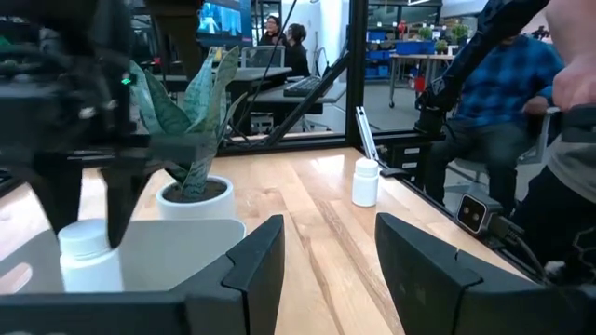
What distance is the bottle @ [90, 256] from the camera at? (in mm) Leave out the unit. 244
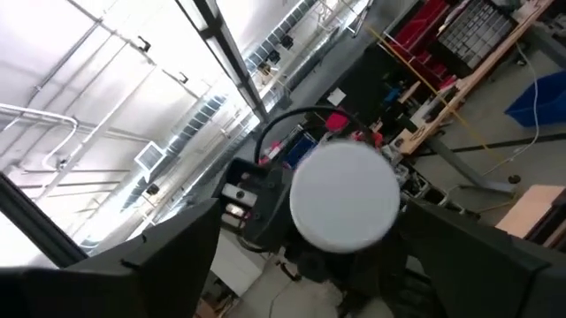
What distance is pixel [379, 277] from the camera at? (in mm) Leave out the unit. 188
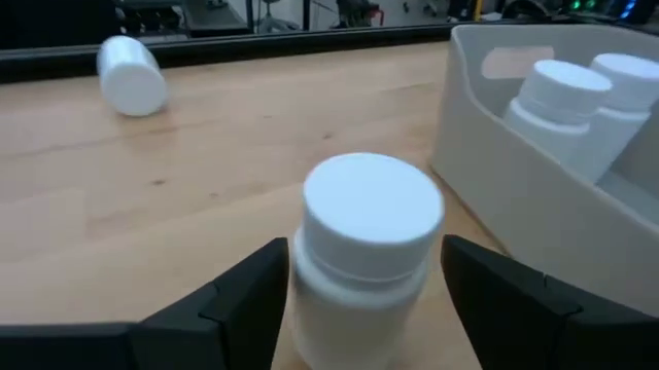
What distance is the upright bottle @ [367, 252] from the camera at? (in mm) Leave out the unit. 75
